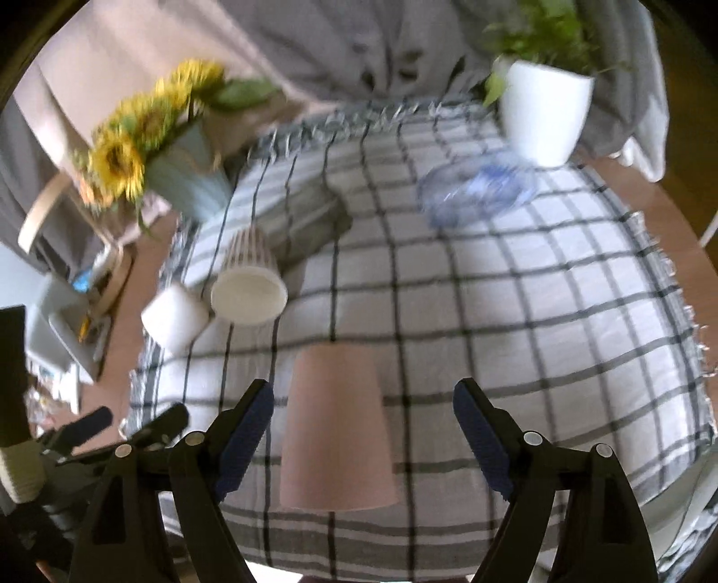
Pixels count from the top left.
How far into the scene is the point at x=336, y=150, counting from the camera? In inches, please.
16 inches.

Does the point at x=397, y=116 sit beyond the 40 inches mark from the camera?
No.

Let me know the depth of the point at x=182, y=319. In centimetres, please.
25 centimetres.

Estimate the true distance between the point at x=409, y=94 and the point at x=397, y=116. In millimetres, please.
54 millimetres.

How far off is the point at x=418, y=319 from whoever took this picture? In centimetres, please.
23 centimetres.

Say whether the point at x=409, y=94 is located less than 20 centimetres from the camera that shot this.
No.

